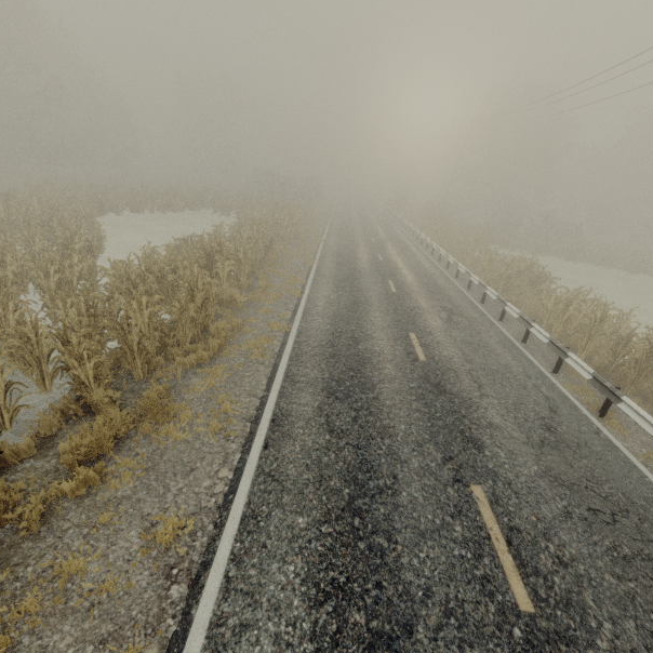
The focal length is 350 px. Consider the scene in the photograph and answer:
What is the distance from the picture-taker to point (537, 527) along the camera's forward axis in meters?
5.07

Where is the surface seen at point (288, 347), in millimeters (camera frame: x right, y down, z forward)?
(-1050, 567, 9333)

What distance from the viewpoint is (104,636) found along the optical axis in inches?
138

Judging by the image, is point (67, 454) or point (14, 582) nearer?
point (14, 582)

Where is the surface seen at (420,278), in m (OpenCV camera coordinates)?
(4.64, -2.41, 17.40)

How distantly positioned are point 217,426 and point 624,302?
87.3ft

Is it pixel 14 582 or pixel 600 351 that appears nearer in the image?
pixel 14 582

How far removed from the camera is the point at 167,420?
640cm

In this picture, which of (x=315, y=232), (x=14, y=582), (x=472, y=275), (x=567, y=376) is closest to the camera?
(x=14, y=582)

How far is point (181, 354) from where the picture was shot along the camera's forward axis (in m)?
8.17

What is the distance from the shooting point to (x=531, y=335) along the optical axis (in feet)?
42.1

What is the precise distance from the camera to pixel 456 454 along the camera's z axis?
621 cm

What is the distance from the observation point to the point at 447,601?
13.1ft

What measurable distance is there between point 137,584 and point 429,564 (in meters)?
3.52

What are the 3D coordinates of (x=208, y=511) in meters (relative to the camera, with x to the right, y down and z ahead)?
(-1.69, 2.64, 4.86)

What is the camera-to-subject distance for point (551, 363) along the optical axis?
1083 centimetres

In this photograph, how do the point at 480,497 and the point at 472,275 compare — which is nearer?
the point at 480,497

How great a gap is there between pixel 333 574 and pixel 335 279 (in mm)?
12515

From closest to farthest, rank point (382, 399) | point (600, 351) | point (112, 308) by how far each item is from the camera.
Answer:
1. point (382, 399)
2. point (112, 308)
3. point (600, 351)

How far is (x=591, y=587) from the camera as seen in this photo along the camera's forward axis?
4.37 m

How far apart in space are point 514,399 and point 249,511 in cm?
652
